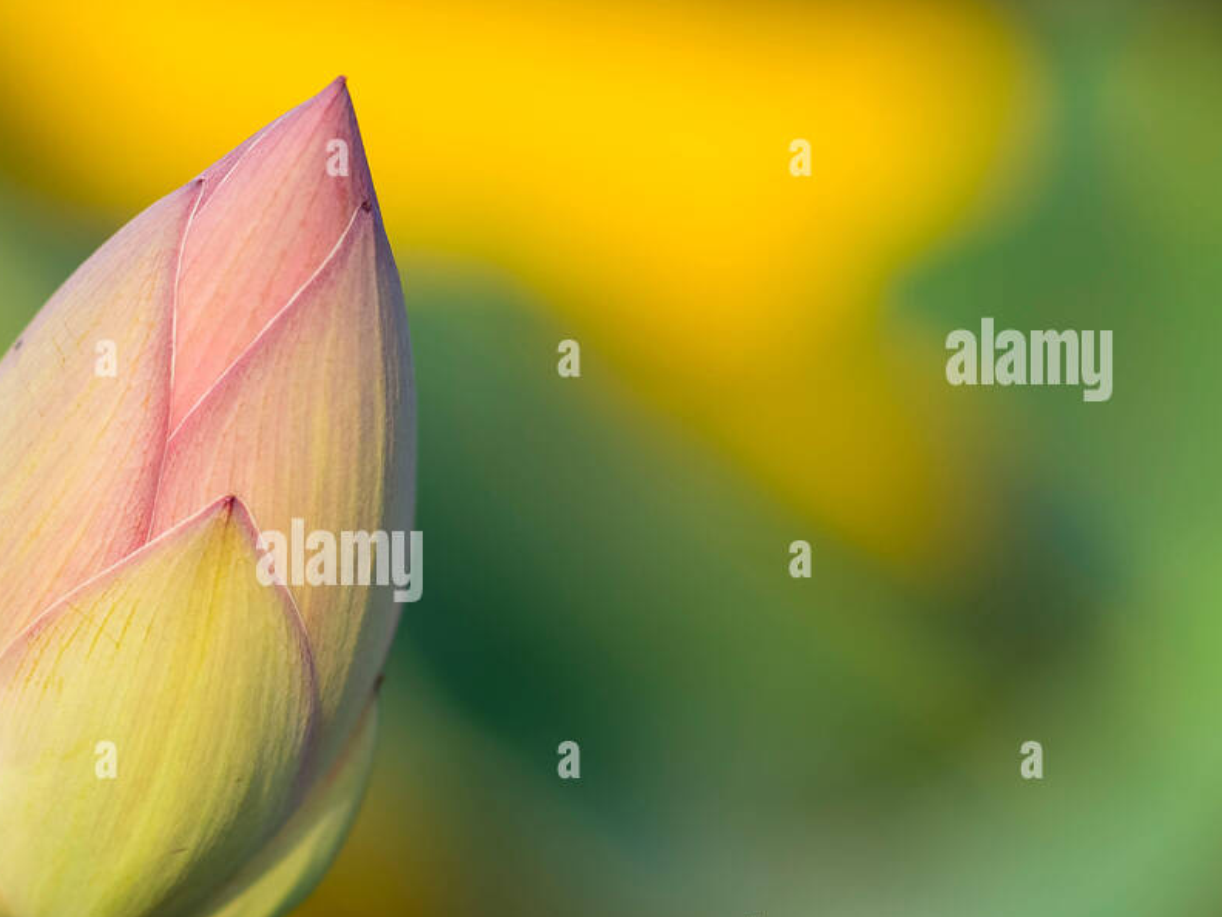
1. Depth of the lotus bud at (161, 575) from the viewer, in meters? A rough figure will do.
0.21
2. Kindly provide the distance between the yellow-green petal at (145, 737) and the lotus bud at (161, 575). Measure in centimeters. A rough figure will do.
2
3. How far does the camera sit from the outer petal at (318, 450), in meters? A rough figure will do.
0.22
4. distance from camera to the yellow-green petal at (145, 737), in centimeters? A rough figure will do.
22
